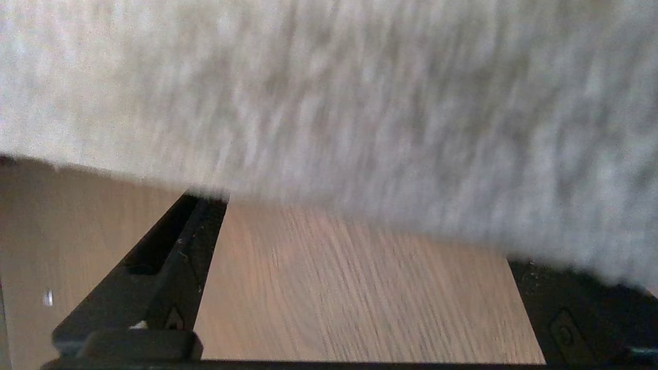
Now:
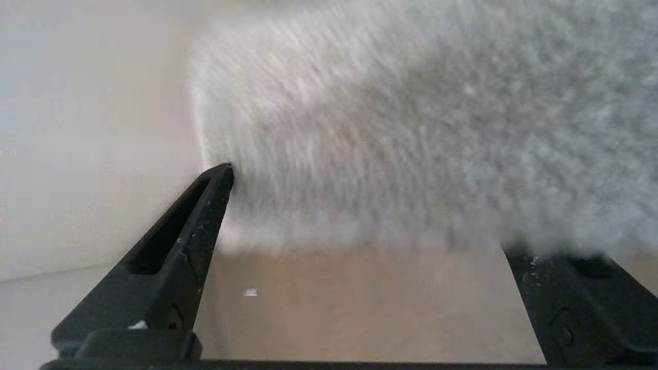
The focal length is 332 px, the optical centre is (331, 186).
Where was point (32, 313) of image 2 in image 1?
out of view
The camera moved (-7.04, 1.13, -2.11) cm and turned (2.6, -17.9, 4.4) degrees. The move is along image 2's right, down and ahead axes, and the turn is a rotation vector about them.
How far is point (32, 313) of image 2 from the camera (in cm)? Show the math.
In image 1: out of view, so can't triangulate
Depth ~ 43.3 cm
